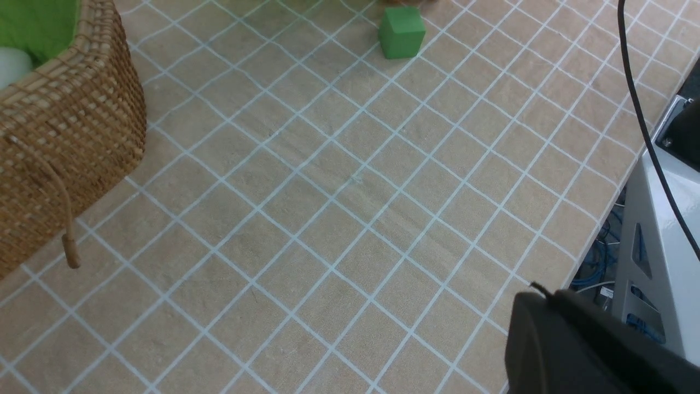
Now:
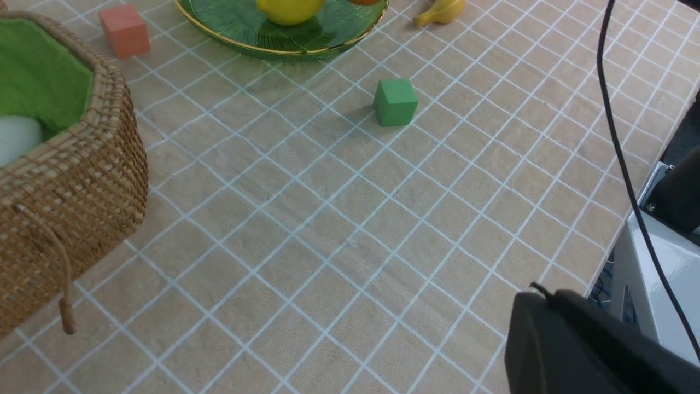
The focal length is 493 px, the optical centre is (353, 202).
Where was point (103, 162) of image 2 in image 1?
[96, 93]
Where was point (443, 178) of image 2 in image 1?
[451, 113]
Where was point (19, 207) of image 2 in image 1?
[12, 138]
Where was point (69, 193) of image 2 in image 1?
[63, 125]
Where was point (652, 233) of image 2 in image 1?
[666, 169]
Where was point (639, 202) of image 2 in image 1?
[654, 137]
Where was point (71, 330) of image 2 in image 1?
[75, 265]
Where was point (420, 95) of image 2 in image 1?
[427, 25]
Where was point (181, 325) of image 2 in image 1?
[187, 261]
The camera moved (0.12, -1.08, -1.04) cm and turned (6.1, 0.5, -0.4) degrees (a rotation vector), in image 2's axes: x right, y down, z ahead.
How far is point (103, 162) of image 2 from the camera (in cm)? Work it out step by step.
Same point in image 1: (96, 93)
Lens distortion: small
Without the rotation = (96, 93) rotated by (-6.1, -0.5, 0.4) degrees = (96, 145)
Parallax in y = 145 − 162 = -17 px
Pixels from centre = 145 − 202 = -57 px
Depth = (focal length × move down − pixels from centre × move ahead) ÷ parallax = (493 × (-1.08) − (-57) × (-1.04)) ÷ (-17) = (-532.44 − 59.28) ÷ (-17) = -591.72 ÷ (-17) = 34.8 cm
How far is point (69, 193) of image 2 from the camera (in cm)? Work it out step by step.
Same point in image 1: (63, 125)
Lens distortion: small
Without the rotation = (63, 125) rotated by (-6.1, -0.5, 0.4) degrees = (61, 176)
Parallax in y = 176 − 193 = -17 px
Pixels from centre = 176 − 202 = -26 px
Depth = (focal length × move down − pixels from centre × move ahead) ÷ parallax = (493 × (-1.08) − (-26) × (-1.04)) ÷ (-17) = (-532.44 − 27.04) ÷ (-17) = -559.48 ÷ (-17) = 32.9 cm
